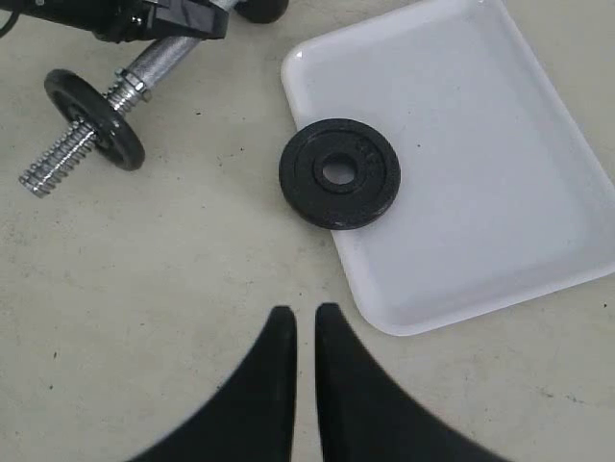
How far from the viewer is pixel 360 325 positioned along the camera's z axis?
33.5 cm

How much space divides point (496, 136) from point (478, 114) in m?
0.024

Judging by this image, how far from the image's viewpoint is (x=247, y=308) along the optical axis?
35.0 centimetres

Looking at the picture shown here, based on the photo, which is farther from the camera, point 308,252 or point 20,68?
point 20,68

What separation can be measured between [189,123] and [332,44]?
0.473 feet

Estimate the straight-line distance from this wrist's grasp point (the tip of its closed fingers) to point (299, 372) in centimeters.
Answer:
22.4

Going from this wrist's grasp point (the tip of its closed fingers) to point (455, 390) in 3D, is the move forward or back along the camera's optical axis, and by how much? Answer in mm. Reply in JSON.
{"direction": "forward", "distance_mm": 192}

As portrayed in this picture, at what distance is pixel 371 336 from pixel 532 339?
4.17 inches

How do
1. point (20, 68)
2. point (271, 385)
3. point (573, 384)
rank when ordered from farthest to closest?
point (20, 68) → point (573, 384) → point (271, 385)

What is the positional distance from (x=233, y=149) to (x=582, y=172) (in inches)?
10.65

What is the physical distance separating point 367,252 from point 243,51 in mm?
223

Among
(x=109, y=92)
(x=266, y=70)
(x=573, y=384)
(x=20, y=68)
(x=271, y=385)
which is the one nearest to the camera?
(x=271, y=385)

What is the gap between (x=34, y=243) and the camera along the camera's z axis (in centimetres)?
39.3

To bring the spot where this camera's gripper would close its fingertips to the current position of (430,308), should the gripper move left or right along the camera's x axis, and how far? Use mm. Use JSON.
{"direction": "right", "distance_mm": 87}

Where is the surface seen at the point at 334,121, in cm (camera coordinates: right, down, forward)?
(2.3, -6.9, 37.2)

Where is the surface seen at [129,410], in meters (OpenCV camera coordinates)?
(-0.123, 0.140, 0.334)

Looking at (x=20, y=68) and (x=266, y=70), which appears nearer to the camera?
(x=266, y=70)

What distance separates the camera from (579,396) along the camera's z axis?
30.2 centimetres

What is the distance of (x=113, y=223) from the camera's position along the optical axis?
0.390 m

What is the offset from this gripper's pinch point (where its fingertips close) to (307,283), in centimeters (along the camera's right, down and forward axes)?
(0.2, 2.2, 23.1)

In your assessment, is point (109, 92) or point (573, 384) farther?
point (109, 92)

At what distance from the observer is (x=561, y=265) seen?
331 mm

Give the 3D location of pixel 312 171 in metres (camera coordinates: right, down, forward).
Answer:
(0.005, -0.029, 0.355)

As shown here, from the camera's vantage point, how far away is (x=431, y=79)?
0.401 meters

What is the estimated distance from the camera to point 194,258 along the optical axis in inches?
14.54

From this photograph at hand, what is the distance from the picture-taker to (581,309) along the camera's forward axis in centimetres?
32.0

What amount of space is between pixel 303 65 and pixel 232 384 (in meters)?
0.372
